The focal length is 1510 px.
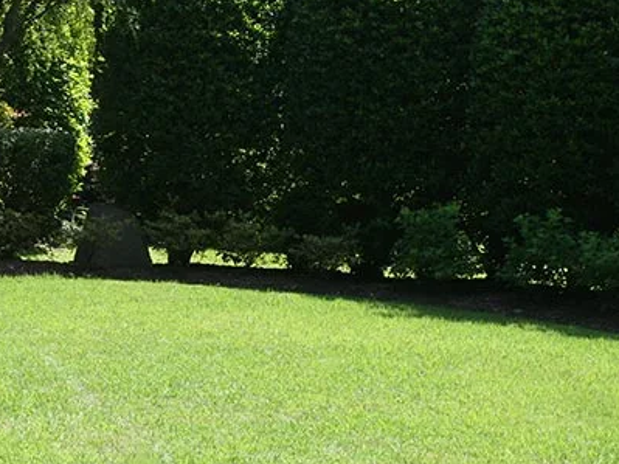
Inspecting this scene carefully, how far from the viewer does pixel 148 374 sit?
9121 millimetres

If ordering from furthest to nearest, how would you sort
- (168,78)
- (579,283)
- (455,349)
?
(168,78)
(579,283)
(455,349)

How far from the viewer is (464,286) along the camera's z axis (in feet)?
49.2

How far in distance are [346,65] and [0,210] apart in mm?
4038

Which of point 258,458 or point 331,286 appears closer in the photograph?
point 258,458

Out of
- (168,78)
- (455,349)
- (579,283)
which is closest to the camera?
(455,349)

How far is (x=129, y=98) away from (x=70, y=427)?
9117mm

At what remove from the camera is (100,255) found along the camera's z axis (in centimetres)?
1572

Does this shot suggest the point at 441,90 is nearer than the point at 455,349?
No

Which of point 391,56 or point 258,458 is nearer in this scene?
point 258,458

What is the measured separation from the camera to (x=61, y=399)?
27.1 feet

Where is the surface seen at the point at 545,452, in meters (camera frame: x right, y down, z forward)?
(1.15, 1.08, 7.54)

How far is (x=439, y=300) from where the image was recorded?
14311 mm

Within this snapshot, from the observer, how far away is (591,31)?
14.1m

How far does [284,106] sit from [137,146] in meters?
1.76

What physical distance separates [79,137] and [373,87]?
5.94 m

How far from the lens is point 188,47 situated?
1600cm

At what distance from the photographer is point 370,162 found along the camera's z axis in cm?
1532

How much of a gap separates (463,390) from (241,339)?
214 centimetres

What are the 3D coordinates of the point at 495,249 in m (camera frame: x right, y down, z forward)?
(1.82, 0.17, 15.11)

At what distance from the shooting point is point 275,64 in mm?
16033

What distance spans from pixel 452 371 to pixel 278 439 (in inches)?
103

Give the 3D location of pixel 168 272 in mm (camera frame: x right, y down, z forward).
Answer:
(-1458, 418, 15574)
